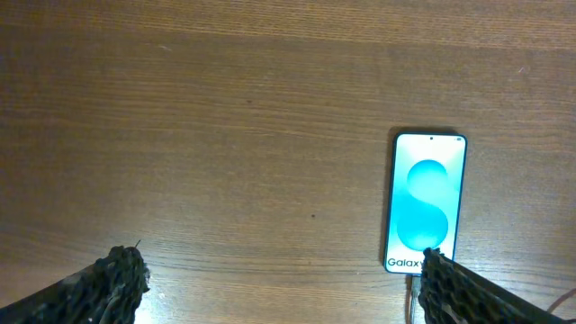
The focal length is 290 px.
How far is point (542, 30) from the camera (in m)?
0.302
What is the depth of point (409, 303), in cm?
34.2
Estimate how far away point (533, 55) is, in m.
0.306
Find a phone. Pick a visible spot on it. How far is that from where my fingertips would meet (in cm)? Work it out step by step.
Where the fingertips would meet: pixel (285, 266), depth ≈ 9.5 cm
Phone: pixel (428, 157), depth ≈ 31.3 cm
Ahead = object depth - fingertip depth = 31.3 - 9.5 = 21.8 cm
Right of the fingertips ≈ 15.1 cm
Down from the fingertips ≈ -4.0 cm
Total distance = √(ahead² + right² + down²) = √(21.8² + 15.1² + (-4.0)²) = 26.8 cm
